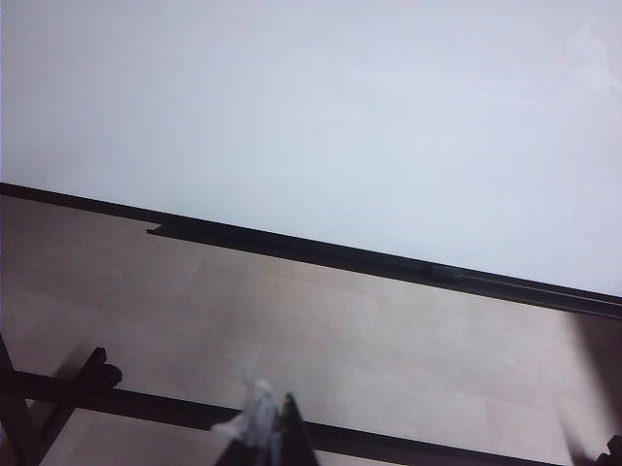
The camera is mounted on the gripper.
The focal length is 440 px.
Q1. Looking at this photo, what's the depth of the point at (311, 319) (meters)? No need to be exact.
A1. Roughly 1.4 m.

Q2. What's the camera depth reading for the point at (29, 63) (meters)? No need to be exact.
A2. Roughly 0.4 m.

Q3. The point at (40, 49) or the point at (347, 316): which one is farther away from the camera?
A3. The point at (347, 316).

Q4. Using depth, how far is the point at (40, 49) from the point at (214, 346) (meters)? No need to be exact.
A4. Roughly 1.0 m.

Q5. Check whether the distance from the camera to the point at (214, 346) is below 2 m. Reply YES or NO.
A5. YES.

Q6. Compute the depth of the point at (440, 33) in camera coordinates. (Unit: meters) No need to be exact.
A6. Roughly 0.4 m.

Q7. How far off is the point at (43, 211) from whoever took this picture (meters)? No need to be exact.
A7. Roughly 1.7 m.

